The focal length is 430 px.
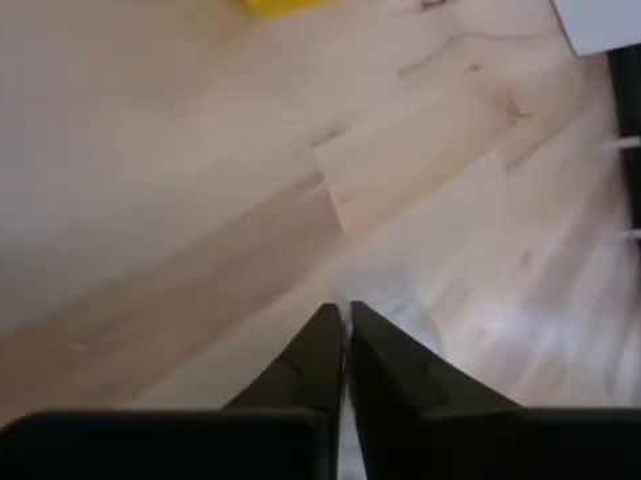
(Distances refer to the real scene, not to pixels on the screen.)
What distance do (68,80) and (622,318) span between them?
509mm

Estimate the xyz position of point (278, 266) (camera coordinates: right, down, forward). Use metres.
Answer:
(-0.013, 0.008, 0.135)

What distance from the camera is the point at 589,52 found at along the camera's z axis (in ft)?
1.190

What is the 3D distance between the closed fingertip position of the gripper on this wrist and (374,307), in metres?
0.059

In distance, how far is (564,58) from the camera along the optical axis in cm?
35.3

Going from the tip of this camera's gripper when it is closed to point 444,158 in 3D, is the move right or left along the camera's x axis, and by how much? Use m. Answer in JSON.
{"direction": "right", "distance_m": 0.053}

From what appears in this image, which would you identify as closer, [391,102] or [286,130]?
[286,130]

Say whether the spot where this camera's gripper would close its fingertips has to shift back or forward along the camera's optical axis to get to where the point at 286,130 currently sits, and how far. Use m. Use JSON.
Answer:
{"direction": "forward", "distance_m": 0.031}

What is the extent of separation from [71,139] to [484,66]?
225mm

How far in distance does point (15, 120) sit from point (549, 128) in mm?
330

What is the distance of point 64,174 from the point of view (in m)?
0.094

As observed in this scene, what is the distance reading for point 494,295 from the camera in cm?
24.0

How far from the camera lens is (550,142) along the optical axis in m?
0.319

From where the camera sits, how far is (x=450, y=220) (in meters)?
0.211

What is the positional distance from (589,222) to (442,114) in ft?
0.791

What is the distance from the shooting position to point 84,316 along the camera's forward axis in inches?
3.74

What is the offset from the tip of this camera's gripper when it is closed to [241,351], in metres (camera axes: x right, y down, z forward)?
(-0.029, 0.012, 0.014)

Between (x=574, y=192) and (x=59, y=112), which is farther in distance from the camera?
(x=574, y=192)

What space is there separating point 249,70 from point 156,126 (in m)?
0.037

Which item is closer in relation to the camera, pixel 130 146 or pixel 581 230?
pixel 130 146

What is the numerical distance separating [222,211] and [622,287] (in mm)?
469

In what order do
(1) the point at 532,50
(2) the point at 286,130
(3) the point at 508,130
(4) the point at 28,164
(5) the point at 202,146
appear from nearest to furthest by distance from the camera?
(4) the point at 28,164
(5) the point at 202,146
(2) the point at 286,130
(3) the point at 508,130
(1) the point at 532,50

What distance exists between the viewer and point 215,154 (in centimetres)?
12.2

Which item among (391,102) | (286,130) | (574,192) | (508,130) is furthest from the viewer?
(574,192)

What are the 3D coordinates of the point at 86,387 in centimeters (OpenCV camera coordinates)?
(-5.3, 3.3, 9.4)

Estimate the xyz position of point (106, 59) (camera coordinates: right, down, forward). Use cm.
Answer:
(-5.2, -4.4, 10.2)

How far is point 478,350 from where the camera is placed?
8.76 inches
